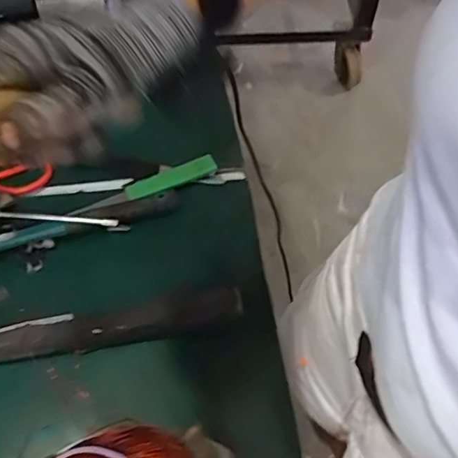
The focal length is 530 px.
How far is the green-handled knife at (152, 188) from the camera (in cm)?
65.6
